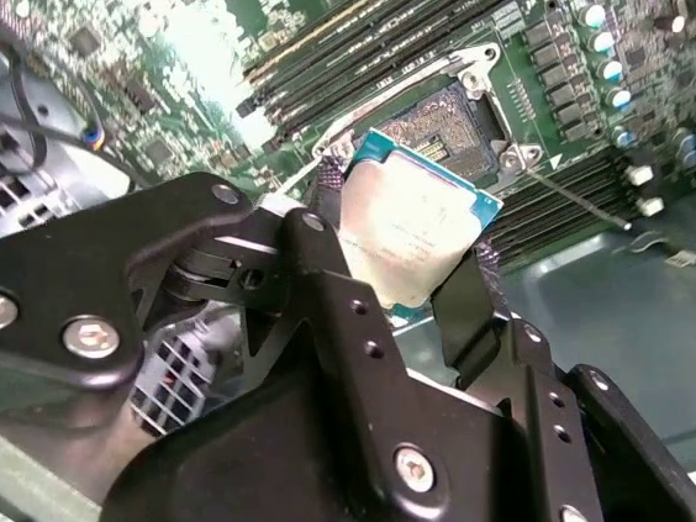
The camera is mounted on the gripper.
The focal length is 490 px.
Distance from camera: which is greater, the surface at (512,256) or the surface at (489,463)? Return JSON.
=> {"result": "surface at (512,256)"}
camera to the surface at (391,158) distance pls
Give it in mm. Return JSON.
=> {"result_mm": 135}
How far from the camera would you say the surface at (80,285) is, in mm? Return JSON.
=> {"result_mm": 68}
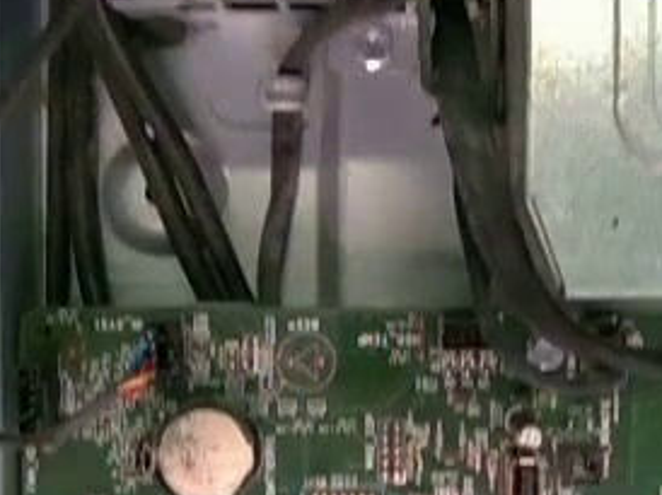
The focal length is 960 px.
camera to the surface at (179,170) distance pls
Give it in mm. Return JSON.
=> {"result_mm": 211}
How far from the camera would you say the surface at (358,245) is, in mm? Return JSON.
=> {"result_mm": 216}
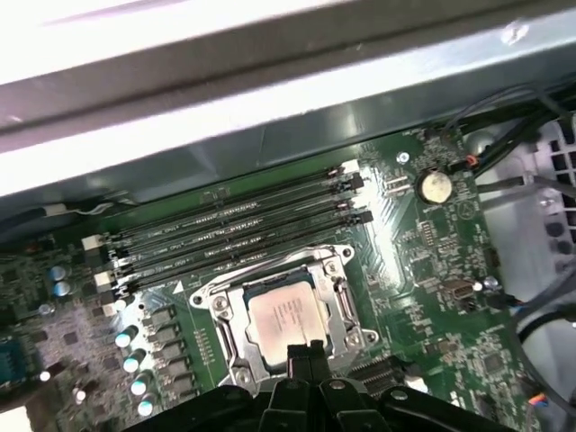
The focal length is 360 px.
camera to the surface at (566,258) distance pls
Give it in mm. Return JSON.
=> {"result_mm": 253}
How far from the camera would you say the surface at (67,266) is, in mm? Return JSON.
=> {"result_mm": 201}
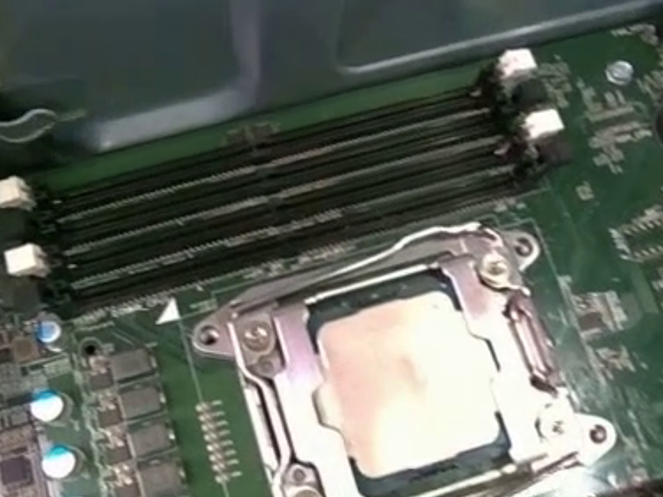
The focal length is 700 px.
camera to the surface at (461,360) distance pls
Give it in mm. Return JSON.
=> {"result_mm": 187}
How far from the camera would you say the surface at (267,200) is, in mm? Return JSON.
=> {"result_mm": 204}
